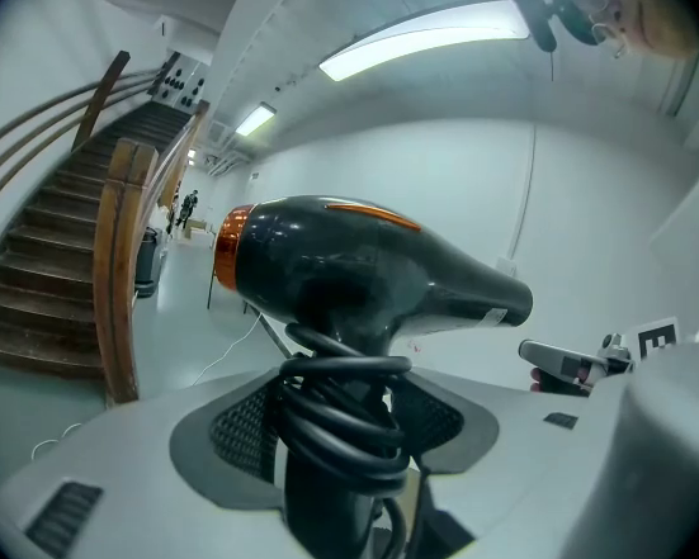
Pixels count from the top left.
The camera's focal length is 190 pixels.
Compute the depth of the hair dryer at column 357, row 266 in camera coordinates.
Roughly 3.9 inches.
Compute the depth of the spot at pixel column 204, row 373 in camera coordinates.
Roughly 43.6 inches.
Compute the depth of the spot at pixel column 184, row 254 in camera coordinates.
Roughly 120.7 inches.
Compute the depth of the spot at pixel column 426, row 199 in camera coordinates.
Roughly 39.8 inches.
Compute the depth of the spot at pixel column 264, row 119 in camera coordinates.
Roughly 68.8 inches.
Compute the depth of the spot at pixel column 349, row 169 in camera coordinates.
Roughly 57.7 inches.
